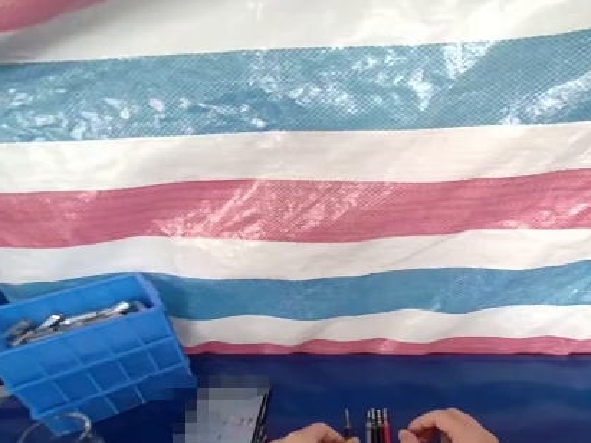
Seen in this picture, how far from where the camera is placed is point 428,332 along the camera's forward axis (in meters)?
0.499

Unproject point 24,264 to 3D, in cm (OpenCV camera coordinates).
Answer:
(-27.7, 6.2, 51.1)

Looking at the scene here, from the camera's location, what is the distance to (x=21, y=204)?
46.1cm

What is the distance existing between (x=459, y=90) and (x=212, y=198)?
0.243 m

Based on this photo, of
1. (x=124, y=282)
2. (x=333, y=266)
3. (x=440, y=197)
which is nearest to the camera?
(x=440, y=197)

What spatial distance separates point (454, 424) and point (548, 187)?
0.914 feet

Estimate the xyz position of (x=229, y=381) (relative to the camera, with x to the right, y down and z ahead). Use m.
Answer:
(-0.073, 0.235, 0.497)

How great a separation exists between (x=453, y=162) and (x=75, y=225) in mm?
351

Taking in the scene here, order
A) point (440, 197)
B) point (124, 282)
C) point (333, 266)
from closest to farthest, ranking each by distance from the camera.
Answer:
1. point (440, 197)
2. point (333, 266)
3. point (124, 282)

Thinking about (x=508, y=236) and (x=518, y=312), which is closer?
(x=508, y=236)

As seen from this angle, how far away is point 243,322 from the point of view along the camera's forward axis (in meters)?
0.520

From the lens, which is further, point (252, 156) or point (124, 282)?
point (124, 282)

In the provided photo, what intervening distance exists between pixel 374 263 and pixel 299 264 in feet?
0.239

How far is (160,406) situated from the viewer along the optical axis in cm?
50.7

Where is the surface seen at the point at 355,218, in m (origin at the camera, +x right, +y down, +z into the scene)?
(0.053, -0.003, 0.403)

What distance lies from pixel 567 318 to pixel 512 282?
9.5cm

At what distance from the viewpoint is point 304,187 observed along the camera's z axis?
1.363 feet

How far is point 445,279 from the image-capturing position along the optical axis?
460 mm

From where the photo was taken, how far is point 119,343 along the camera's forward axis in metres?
0.433

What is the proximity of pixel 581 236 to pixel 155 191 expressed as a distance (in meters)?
0.401

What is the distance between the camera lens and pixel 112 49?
398 millimetres

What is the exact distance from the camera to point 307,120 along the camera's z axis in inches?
15.50
